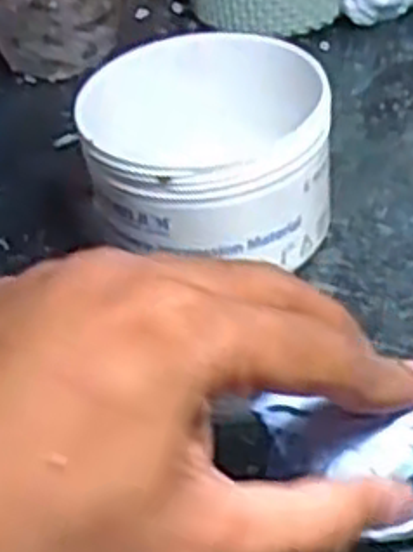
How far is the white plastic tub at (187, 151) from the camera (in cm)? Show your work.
Edge pixels: (75, 128), (331, 128)
Physical size ≈ 9.7 cm
Apparent size = 331 − 75 = 256 px
Focal length ≈ 1050 px
Depth = focal length × physical size / apparent size = 1050 × 9.7 / 256 = 39.8 cm
